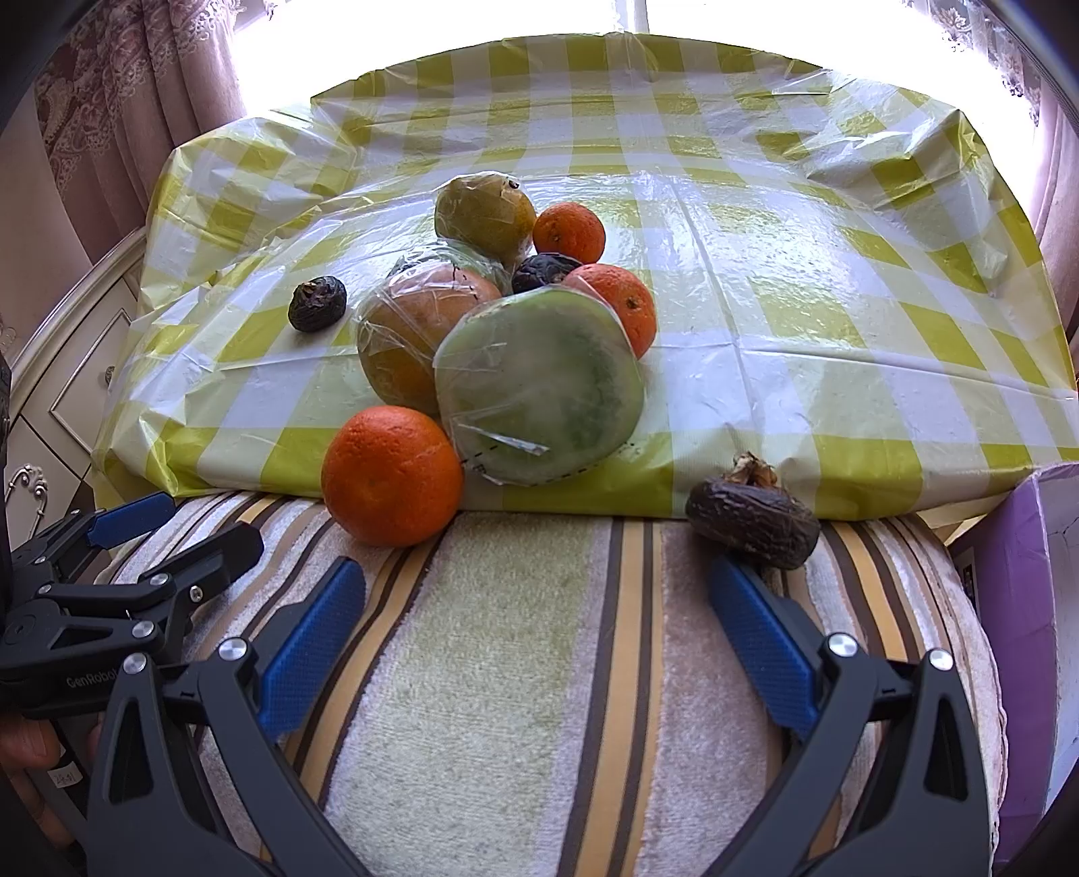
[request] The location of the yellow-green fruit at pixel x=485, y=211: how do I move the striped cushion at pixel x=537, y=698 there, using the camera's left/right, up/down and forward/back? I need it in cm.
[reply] left 2.7, up 17.4 and forward 10.7
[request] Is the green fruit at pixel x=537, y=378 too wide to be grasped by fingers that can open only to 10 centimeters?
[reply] Nope
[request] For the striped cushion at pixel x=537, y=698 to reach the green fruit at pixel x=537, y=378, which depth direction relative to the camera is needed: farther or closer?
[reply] farther
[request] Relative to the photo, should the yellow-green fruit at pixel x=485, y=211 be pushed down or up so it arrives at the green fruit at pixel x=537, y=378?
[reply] down
